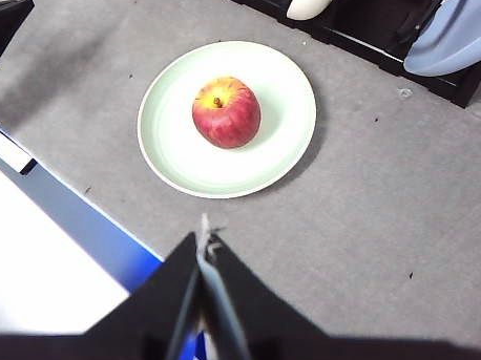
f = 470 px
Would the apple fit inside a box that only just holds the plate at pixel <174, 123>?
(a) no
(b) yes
b
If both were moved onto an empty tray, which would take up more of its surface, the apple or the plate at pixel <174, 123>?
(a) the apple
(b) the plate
b
